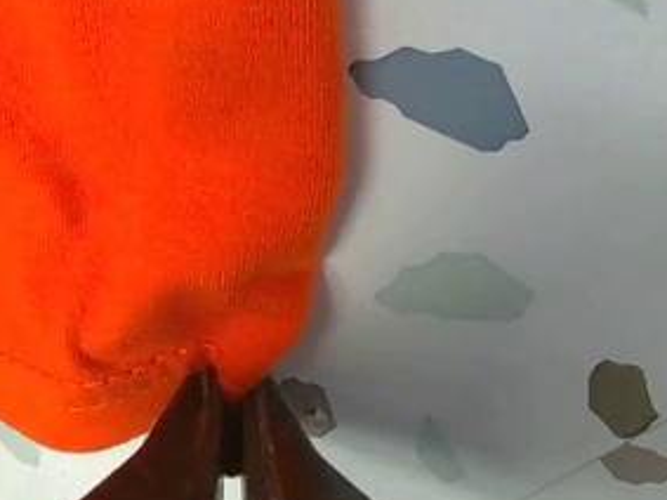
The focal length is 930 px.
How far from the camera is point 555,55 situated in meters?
0.095

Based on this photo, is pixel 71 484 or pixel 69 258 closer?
pixel 69 258

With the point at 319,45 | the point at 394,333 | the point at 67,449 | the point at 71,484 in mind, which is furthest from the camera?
the point at 71,484

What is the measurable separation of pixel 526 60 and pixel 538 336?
3.9 centimetres

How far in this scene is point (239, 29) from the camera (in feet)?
0.329

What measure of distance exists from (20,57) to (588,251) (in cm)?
7.3

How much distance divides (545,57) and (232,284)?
50 millimetres

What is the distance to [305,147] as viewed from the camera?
0.108 m

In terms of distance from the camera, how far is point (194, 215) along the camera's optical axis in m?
0.117

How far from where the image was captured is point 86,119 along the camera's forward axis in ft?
0.389

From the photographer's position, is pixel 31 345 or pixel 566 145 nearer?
pixel 566 145

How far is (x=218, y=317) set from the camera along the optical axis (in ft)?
0.423

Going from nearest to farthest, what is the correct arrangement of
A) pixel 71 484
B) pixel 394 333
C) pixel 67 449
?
pixel 394 333 < pixel 67 449 < pixel 71 484

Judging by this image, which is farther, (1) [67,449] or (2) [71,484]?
(2) [71,484]

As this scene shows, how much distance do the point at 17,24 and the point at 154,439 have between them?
5.4cm

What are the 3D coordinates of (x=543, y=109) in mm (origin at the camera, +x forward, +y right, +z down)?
(99, 21, -14)

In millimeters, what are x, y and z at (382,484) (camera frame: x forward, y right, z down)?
(153, 8, 39)

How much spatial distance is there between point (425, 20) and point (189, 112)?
2.9 centimetres

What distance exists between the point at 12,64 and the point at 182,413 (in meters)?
0.050

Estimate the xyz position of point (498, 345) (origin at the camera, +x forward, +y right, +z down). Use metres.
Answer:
(0.123, 0.021, 0.012)

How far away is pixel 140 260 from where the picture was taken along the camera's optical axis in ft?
0.407

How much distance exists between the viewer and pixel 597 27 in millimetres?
91

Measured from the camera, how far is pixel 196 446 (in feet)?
0.353
